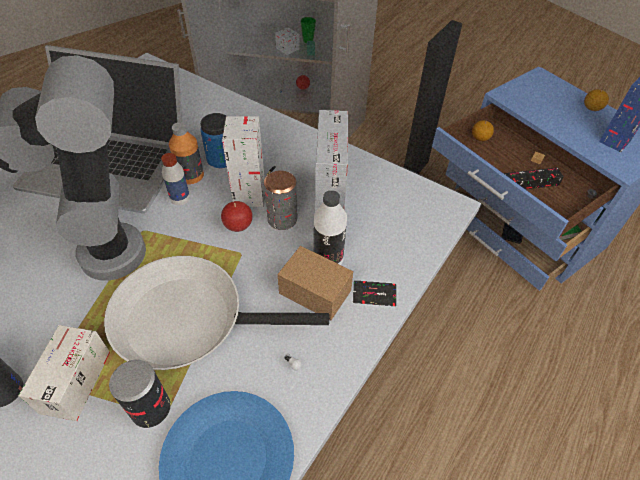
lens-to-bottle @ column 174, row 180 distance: 42.5 inches
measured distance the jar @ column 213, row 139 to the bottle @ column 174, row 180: 5.4 inches
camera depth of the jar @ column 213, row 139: 44.9 inches
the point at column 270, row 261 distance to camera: 41.1 inches
